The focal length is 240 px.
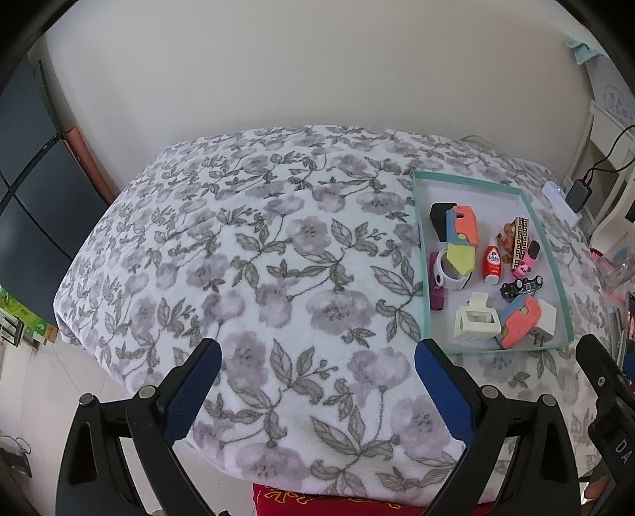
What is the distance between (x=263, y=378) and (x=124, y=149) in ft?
4.16

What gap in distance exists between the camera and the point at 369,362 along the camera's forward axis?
244 millimetres

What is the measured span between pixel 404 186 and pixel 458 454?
40.1 cm

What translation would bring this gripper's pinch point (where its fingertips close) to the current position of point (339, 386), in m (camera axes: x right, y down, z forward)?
(0.024, 0.083, 0.103)

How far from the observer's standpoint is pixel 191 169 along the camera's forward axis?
0.54 metres

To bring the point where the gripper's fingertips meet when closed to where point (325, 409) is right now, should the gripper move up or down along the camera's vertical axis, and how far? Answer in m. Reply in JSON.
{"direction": "down", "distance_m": 0.105}

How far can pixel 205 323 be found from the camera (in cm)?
29.3

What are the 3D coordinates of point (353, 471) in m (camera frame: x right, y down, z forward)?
(0.036, 0.196, 0.180)

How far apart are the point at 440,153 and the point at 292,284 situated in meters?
0.42

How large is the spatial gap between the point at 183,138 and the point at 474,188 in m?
0.92

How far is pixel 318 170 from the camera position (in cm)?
42.7

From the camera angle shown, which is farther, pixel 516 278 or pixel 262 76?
pixel 262 76

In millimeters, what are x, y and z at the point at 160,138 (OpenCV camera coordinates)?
(-626, -541, 722)

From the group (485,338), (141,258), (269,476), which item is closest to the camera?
(269,476)

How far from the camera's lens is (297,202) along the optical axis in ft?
1.29

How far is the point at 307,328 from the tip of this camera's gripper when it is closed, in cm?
14.7

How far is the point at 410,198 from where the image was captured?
0.37 meters

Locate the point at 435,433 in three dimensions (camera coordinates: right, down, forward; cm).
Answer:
(12.2, 16.4, 18.8)

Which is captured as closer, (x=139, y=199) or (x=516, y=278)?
(x=516, y=278)

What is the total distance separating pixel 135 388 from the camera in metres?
0.25

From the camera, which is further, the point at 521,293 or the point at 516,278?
the point at 516,278

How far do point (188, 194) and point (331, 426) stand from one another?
0.52m

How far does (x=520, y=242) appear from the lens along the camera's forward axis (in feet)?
0.80

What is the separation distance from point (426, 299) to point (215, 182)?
46.7 cm

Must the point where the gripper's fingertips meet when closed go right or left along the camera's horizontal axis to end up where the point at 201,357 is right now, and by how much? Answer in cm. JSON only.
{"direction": "left", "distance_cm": 4.8}

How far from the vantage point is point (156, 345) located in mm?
283

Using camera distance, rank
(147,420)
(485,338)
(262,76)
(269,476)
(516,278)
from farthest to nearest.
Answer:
1. (262,76)
2. (516,278)
3. (485,338)
4. (269,476)
5. (147,420)
